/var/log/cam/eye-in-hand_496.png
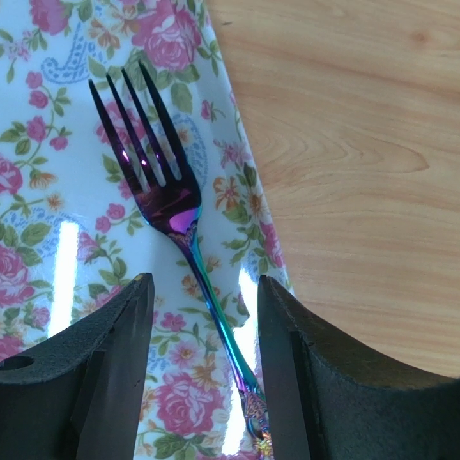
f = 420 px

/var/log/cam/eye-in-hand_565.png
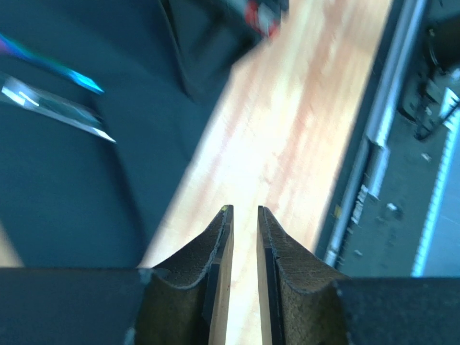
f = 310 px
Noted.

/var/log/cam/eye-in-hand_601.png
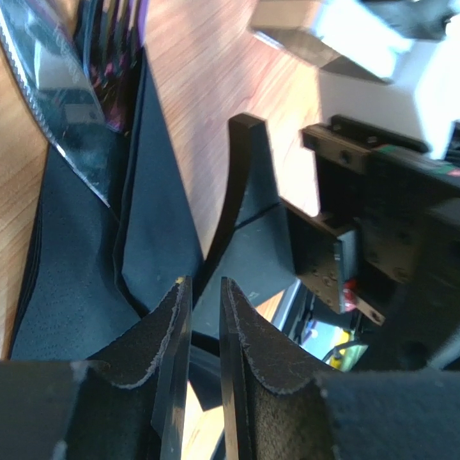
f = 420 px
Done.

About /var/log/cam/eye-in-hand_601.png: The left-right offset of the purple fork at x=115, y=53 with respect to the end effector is 32 millimetres to the left.
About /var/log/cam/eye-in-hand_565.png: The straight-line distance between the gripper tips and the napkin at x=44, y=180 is 139 millimetres.
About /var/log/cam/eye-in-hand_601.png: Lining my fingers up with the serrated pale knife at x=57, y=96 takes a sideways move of 45 millimetres to the left.
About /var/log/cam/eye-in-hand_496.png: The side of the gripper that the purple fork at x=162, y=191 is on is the left.
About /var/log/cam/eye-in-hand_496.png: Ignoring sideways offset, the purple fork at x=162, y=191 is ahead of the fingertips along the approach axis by 41 millimetres.
